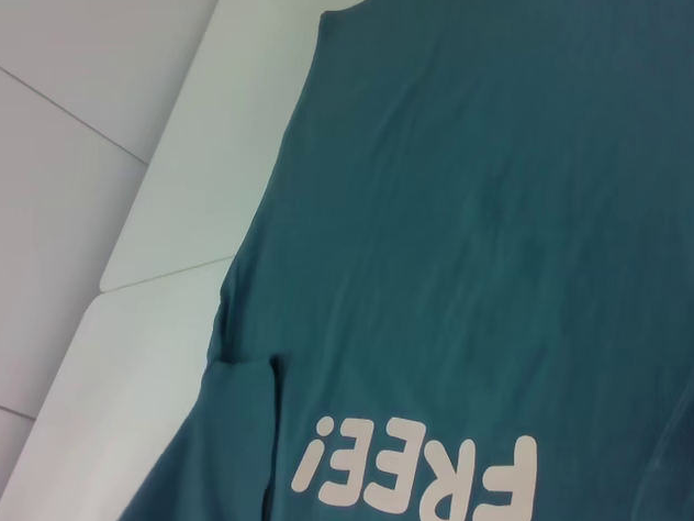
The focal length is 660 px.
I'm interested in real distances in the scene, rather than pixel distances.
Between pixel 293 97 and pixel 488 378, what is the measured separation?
0.470 m

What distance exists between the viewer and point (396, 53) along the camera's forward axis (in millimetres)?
628

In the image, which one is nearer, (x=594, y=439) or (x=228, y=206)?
(x=594, y=439)

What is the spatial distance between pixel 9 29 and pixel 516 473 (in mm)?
879

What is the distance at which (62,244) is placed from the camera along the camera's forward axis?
0.925 metres

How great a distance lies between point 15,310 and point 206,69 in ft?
1.438

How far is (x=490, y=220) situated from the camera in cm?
43.5

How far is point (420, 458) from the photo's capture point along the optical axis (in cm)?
38.3

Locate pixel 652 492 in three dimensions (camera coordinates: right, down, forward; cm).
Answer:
(13.1, 10.0, 28.7)

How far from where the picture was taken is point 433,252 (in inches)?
18.04

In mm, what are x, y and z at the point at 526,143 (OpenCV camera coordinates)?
(120, -79, 448)

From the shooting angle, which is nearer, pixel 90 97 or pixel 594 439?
pixel 594 439

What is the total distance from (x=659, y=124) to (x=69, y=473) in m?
0.624

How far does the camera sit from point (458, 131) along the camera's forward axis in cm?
50.7

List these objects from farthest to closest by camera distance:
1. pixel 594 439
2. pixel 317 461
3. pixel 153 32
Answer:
pixel 153 32, pixel 317 461, pixel 594 439

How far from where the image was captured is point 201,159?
0.853 m

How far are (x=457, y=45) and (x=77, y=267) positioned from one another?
0.628 metres

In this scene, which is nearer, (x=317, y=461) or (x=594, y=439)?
(x=594, y=439)

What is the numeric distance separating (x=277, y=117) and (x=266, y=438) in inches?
15.72

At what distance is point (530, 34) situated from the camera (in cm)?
50.3

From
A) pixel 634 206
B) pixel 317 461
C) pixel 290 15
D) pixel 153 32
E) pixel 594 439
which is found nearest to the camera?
pixel 594 439

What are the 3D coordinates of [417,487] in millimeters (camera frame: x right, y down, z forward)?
(40, 127, 374)

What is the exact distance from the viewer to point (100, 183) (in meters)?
0.971
